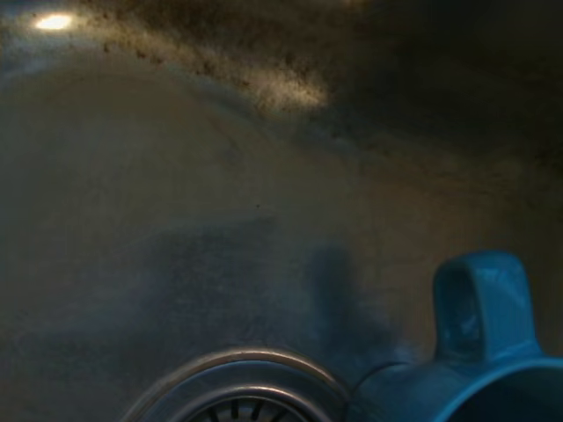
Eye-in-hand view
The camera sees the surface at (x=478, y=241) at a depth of twenty-one centimetres.
